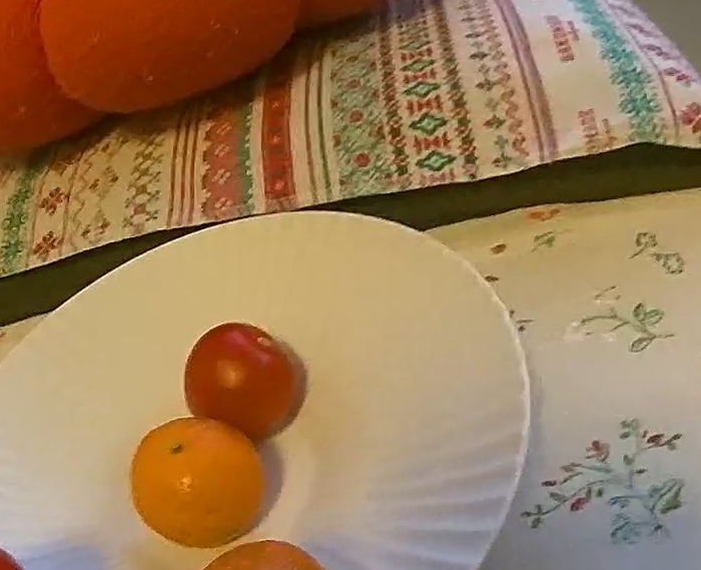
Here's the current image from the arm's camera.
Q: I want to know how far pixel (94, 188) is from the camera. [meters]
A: 0.361
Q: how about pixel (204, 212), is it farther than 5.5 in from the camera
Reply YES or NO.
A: YES
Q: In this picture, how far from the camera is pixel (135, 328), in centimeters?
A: 29.0
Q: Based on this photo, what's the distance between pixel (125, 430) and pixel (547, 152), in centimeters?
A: 20.2
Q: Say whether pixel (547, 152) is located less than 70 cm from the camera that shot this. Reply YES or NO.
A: YES
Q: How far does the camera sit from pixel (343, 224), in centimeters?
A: 28.0
